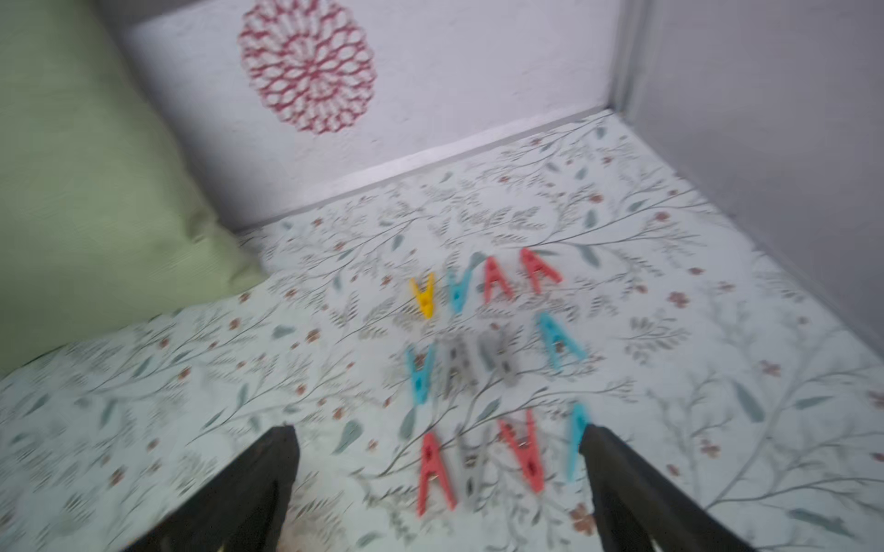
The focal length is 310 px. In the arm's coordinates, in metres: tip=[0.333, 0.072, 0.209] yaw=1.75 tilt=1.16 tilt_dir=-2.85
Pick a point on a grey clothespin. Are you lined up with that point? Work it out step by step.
Grey clothespin: at (492, 340)
Where the gripper would land if it went straight down: (499, 504)
Gap right in the picture ~ 0.007 m, ignoring height (the point only appears left of the landing spot because of the viewpoint)
Gap up in the picture ~ 0.131 m
Picture right, in the arm's axes = (cos(yaw), sin(yaw)) = (cos(1.75), sin(1.75)) = (-0.178, 0.984)
Picture up, in the arm's axes = (-sin(yaw), cos(yaw)) = (-0.984, -0.178)
Move = gap right * picture right + gap up * picture up = 0.007 * (-0.178, 0.984) + 0.131 * (-0.984, -0.178) = (-0.130, -0.016) m
Goal = tip + move = (0.333, 0.072) + (-0.130, -0.016) = (0.203, 0.056) m
Distance to move = sqrt((-0.130)**2 + (-0.016)**2) = 0.131 m
Lined up (within 0.02 m)? 0.131 >= 0.02, so no
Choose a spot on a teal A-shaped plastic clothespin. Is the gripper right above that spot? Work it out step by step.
Teal A-shaped plastic clothespin: at (581, 420)
Where the gripper would land if it went straight down: (499, 504)
Gap right in the picture ~ 0.076 m
Gap up in the picture ~ 0.053 m
Picture right, in the arm's axes = (cos(yaw), sin(yaw)) = (cos(1.75), sin(1.75)) = (-0.178, 0.984)
Picture up, in the arm's axes = (-sin(yaw), cos(yaw)) = (-0.984, -0.178)
Move = gap right * picture right + gap up * picture up = 0.076 * (-0.178, 0.984) + 0.053 * (-0.984, -0.178) = (-0.066, 0.065) m
Goal = tip + move = (0.333, 0.072) + (-0.066, 0.065) = (0.267, 0.137) m
Distance to move = sqrt((-0.066)**2 + 0.065**2) = 0.093 m
Lined up (within 0.02 m)? 0.093 >= 0.02, so no
